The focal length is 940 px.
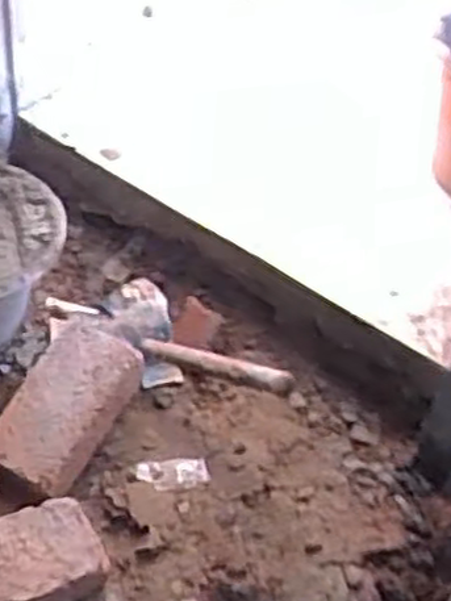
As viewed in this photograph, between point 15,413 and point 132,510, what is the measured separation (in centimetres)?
17.1

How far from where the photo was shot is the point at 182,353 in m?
1.115

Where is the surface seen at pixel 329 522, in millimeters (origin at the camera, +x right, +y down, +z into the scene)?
(112, 242, 1029)

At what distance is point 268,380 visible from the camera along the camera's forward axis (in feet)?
3.351

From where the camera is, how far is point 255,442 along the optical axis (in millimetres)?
1109

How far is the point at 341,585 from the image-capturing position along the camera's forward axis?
946mm

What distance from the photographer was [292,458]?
109.8cm

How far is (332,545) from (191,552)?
0.149 meters

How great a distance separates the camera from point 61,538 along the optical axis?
91.6 centimetres

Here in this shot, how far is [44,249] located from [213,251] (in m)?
0.237

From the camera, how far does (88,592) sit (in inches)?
36.68

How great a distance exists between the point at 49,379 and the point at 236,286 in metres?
0.287

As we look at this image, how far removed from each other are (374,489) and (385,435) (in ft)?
0.262

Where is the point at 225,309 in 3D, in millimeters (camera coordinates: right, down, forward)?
(-1, 13, 1247)

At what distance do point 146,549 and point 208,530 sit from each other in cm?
7.1

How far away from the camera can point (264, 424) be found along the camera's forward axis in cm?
112.8

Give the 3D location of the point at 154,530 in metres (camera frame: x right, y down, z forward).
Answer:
(-0.076, 0.249, 1.004)

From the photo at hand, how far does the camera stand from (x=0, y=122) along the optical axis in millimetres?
1342
